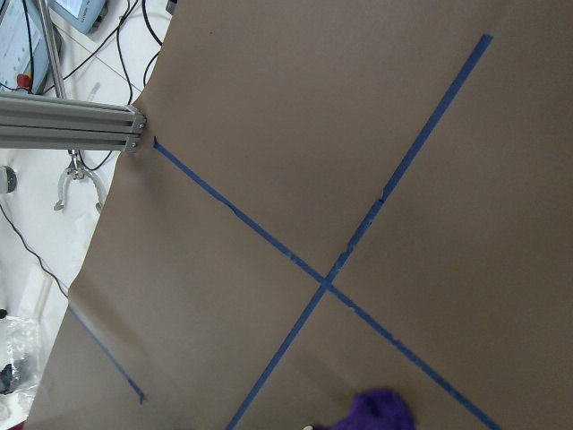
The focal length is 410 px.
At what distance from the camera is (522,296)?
0.413 m

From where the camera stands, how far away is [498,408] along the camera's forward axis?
0.436 meters

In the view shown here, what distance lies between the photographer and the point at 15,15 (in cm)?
91.4

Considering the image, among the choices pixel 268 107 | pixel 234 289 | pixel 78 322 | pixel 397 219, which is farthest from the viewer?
pixel 78 322

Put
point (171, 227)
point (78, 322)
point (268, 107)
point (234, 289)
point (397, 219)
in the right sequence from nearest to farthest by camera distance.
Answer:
point (397, 219) → point (268, 107) → point (234, 289) → point (171, 227) → point (78, 322)

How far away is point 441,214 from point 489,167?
0.067 m

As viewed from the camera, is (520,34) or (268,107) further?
(268,107)

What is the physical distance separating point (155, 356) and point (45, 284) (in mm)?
501

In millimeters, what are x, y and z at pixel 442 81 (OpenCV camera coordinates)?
(160, -136, 428)

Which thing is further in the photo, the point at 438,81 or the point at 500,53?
the point at 438,81

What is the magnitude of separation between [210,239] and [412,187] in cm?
30.1

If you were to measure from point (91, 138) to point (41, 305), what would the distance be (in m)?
0.667

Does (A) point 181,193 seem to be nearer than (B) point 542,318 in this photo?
No

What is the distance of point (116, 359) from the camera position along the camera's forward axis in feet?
2.476

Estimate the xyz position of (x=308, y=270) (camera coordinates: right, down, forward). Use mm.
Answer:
(27, 73, 532)

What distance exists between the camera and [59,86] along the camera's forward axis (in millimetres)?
866

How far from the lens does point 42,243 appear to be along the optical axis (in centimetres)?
101.4

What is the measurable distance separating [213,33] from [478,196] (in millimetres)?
400

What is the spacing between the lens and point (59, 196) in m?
0.953

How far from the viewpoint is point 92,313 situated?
77.5 centimetres

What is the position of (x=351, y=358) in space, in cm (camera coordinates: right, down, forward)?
(7.9, 18.1, 51.6)

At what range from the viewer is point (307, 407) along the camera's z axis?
21.93 inches

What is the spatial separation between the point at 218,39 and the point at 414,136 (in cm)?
30.1
